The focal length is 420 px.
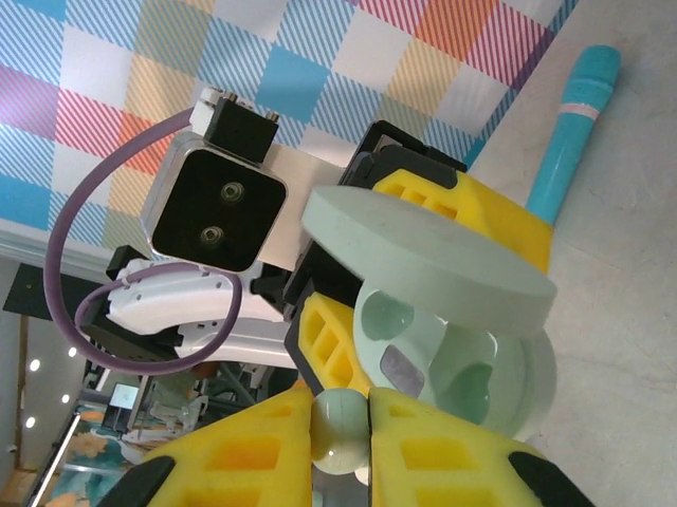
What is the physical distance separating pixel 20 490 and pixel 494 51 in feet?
17.07

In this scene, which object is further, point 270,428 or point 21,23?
point 21,23

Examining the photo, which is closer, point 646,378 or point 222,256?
point 222,256

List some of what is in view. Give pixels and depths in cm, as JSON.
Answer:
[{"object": "small mint-green bean-shaped earbud", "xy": [341, 425], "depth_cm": 8.2}]

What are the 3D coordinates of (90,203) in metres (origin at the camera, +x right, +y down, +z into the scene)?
(-0.405, -0.086, 0.687)

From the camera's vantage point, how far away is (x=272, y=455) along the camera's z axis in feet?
0.23

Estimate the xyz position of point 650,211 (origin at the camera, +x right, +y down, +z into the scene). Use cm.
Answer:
(26.9, -3.7, 35.0)

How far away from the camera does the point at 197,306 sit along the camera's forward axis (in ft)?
1.18

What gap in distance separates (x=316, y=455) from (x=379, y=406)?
17 millimetres

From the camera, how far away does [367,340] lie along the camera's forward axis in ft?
0.38

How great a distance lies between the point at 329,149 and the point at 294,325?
54.7 centimetres

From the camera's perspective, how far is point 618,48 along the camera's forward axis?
1.435 ft

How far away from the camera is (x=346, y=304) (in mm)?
152

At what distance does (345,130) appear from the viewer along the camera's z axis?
25.70 inches

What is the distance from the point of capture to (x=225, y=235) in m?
0.15

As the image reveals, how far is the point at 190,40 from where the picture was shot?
0.57 metres

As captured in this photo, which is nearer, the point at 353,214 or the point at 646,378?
the point at 353,214
